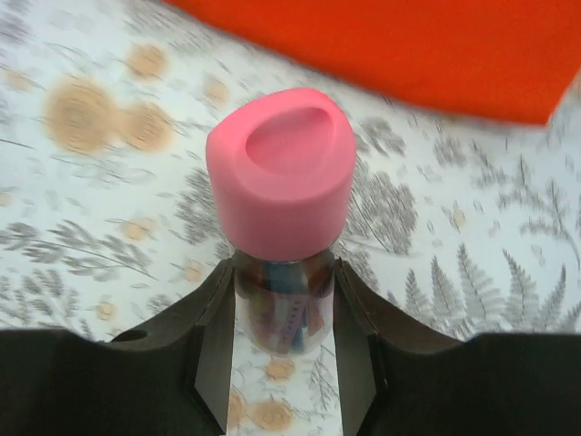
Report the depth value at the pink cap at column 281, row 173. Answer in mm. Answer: In this image, the depth of the pink cap at column 281, row 173 is roughly 91 mm.
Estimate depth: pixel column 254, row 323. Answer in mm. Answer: The distance from the camera to pixel column 254, row 323 is 146 mm.
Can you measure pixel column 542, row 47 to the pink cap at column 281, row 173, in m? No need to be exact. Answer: The actual distance between pixel column 542, row 47 and the pink cap at column 281, row 173 is close to 0.18 m.
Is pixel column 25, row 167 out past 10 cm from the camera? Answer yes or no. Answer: yes
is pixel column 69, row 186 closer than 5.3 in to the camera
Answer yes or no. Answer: no
